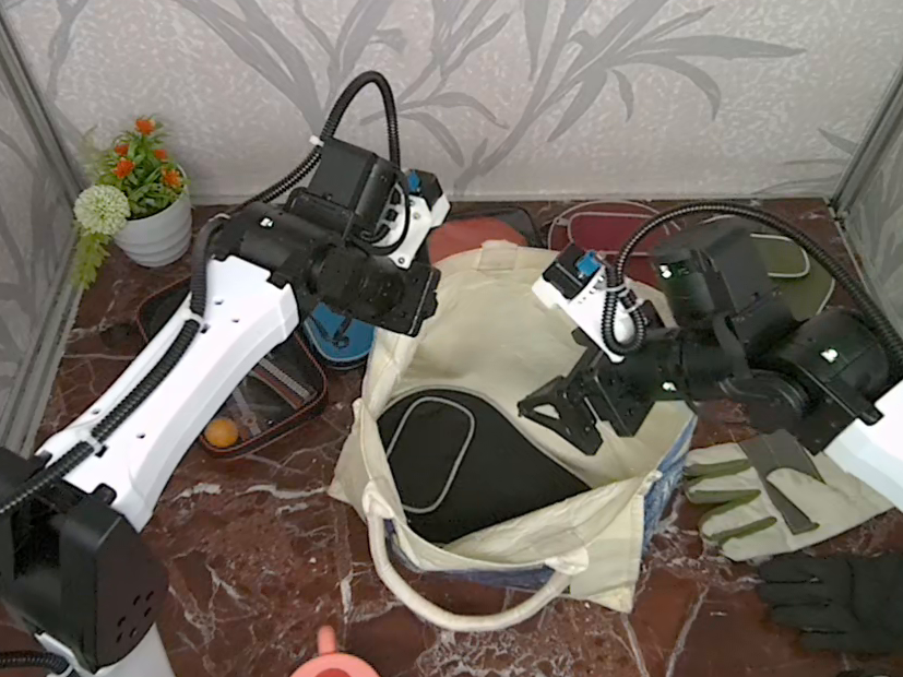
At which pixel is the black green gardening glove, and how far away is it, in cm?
(841, 603), 83.9 cm
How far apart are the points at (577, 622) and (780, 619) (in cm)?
21.1
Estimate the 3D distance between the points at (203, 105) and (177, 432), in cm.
74.8
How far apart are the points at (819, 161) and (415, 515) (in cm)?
82.7
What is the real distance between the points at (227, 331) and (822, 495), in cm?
74.7
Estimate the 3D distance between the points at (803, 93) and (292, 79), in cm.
71.9
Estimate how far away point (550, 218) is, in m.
1.187
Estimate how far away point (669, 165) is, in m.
1.236
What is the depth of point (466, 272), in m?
0.821
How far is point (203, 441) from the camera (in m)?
0.948
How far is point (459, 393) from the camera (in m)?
0.973
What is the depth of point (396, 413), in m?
0.963
